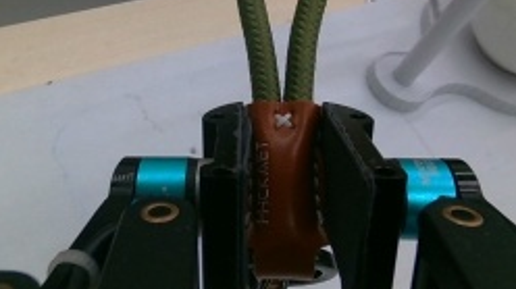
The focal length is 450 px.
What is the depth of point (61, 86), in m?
0.347
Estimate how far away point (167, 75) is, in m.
0.373
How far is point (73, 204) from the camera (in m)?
0.305
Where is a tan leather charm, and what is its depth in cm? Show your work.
Location: (286, 235)
Edges: (285, 102), (288, 279)
Apparent size = √((288 - 285)² + (279 - 102)²) = 177 px
True size ≈ 3.9 cm
Depth = focal length · true size / apparent size = 450 · 3.9 / 177 = 9.9 cm
